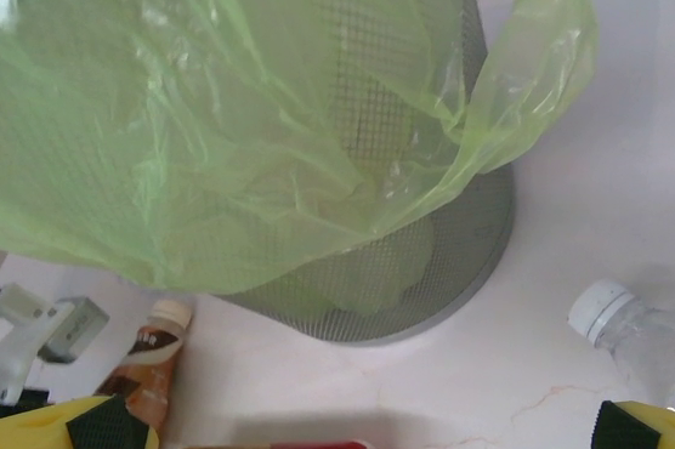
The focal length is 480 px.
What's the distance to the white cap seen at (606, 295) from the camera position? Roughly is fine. About 23 centimeters.
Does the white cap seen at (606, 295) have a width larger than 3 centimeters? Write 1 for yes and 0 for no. 0
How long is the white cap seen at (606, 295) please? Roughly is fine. around 3 centimeters
